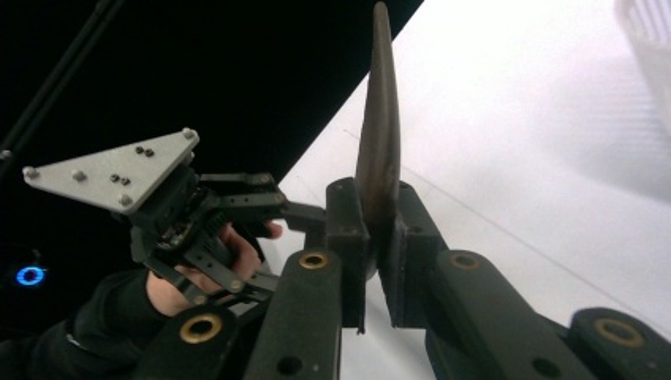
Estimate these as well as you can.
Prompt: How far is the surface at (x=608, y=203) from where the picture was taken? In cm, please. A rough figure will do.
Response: 21 centimetres

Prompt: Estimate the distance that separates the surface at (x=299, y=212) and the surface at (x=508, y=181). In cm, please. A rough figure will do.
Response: 17 centimetres

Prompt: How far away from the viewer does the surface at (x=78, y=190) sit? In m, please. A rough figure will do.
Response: 0.19 metres

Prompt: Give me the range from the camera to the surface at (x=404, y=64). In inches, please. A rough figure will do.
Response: 18 inches

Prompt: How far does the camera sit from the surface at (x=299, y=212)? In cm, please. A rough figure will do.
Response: 22 centimetres

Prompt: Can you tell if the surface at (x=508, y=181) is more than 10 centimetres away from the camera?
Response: yes

